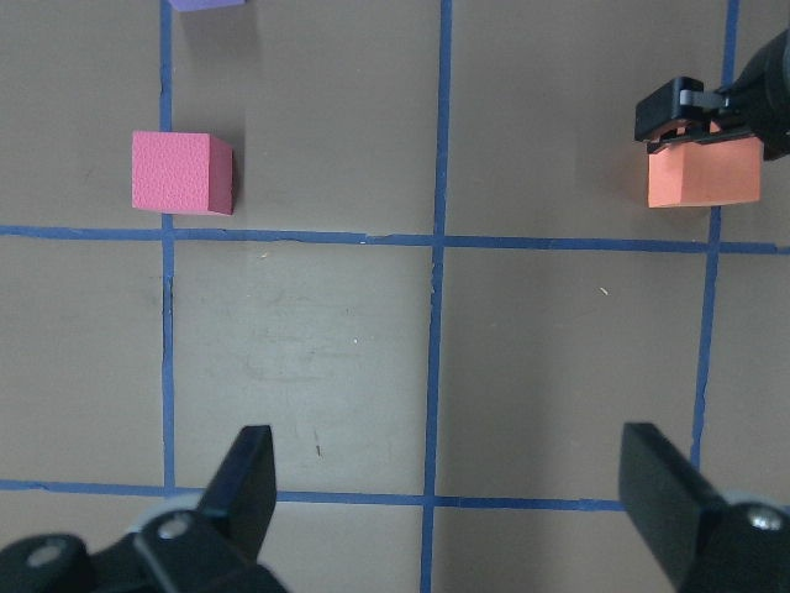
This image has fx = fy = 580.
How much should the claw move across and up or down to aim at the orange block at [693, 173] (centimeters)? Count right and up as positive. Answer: [20, 7]
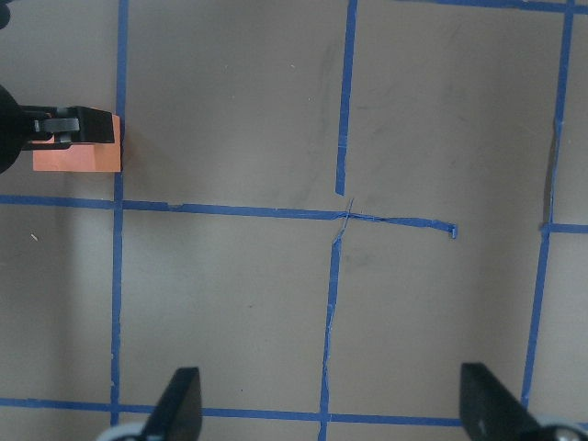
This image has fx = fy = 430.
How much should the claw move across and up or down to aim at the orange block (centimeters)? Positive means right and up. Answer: [-22, 9]
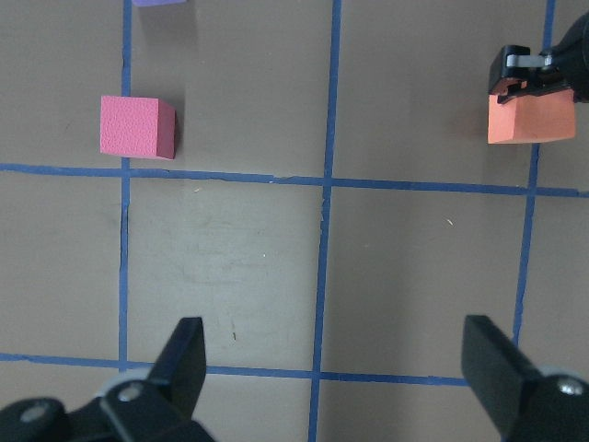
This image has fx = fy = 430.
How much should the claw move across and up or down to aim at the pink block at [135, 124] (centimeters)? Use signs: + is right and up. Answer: [-19, 8]
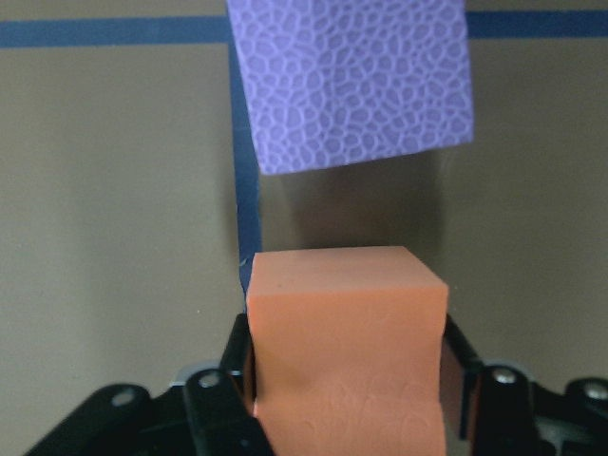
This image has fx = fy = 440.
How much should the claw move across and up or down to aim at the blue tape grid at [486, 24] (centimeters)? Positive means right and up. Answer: [6, 11]
